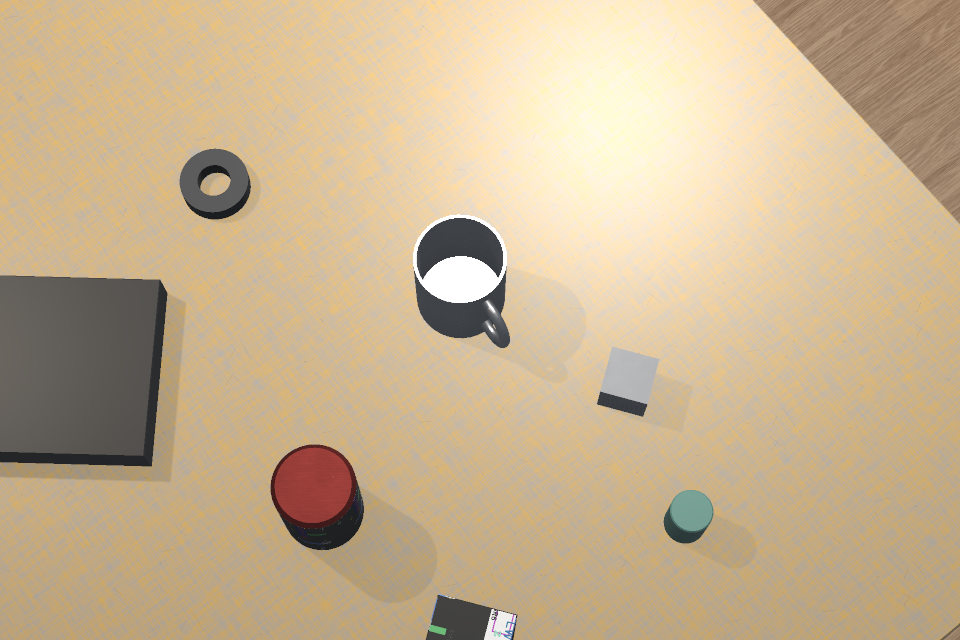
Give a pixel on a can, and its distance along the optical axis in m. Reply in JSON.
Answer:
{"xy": [317, 496], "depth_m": 1.445}

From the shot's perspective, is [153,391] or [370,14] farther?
[370,14]

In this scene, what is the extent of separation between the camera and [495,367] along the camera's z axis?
159.6cm

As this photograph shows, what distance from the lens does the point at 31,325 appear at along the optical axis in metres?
1.566

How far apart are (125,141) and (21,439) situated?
32.2 cm

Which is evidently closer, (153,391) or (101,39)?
(153,391)

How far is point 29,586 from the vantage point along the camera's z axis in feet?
5.023

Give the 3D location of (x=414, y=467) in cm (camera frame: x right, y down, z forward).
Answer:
(-6.1, 13.7, 156.6)

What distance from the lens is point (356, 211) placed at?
1645 millimetres

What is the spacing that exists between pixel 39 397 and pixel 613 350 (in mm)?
527

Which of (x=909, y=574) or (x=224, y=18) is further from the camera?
(x=224, y=18)

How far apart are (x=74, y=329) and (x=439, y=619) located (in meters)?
0.460

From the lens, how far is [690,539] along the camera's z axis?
1525 millimetres

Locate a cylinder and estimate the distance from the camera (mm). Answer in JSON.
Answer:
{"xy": [688, 516], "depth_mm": 1497}

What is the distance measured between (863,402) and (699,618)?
0.849 ft

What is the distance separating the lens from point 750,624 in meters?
1.522

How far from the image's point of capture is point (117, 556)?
154.0 cm

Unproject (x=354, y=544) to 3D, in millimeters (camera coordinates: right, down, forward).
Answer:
(-115, 205, 1544)

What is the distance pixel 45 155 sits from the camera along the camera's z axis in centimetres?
166.2
